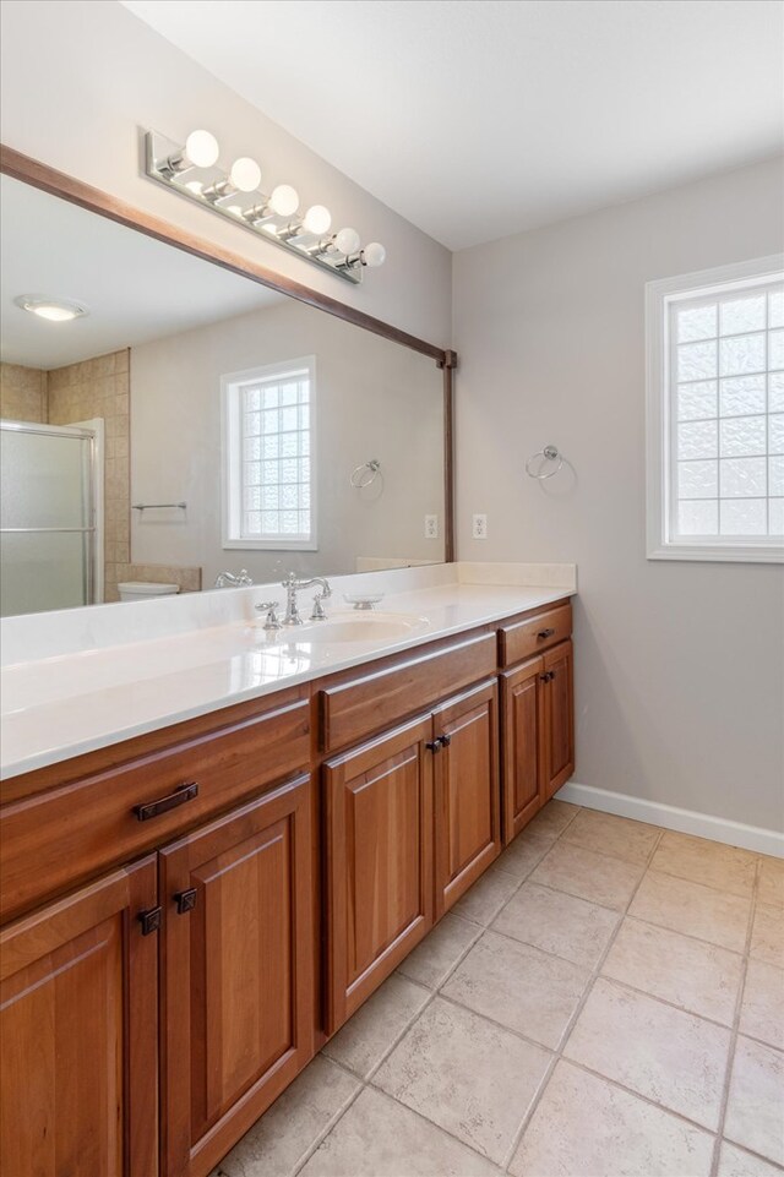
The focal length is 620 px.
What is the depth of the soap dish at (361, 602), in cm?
202.5
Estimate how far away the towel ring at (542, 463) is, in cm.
253.3
